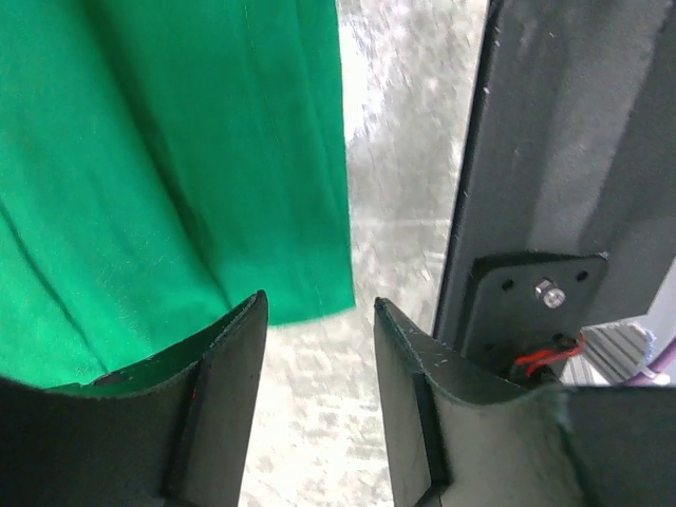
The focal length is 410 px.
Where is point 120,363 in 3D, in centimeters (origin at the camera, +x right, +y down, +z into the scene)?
(-9.5, 4.8, 18.2)

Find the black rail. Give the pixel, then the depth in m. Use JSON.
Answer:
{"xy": [560, 136], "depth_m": 0.165}

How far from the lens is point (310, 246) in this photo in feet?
0.564

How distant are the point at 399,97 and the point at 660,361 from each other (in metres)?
0.248

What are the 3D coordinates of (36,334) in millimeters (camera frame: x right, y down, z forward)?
(-122, 32, 166)

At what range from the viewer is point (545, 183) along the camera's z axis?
0.176 meters

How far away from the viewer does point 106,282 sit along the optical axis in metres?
0.161

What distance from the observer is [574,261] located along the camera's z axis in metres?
0.198

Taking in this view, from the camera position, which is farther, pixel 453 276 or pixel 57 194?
pixel 453 276

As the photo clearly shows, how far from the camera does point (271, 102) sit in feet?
0.456

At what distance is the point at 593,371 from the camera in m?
0.257

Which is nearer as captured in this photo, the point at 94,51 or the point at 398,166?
the point at 94,51

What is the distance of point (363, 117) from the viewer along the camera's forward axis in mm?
148

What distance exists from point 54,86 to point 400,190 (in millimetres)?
122

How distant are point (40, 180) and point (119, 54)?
0.167ft

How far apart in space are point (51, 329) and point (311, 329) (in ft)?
0.356

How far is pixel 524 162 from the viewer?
6.64 inches
